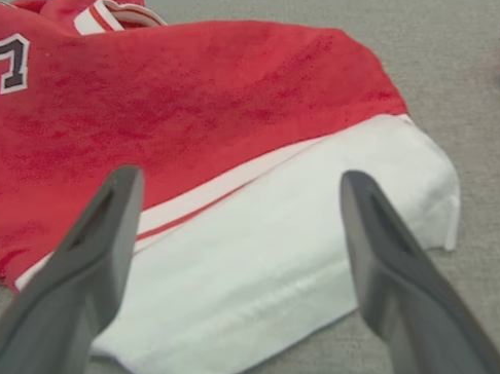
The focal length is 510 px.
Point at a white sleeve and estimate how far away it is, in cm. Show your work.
Position in the image: (292, 286)
Opposite edges: (109, 358), (448, 158)
Size in pixels = √((448 − 109)² + (358 − 158)²) = 394 px
Actual size ≈ 12.7 cm
Depth = focal length × actual size / size in pixels = 510 × 12.7 / 394 = 16.4 cm
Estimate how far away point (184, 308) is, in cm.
14.9
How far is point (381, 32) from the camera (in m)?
0.292
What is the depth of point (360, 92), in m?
0.211
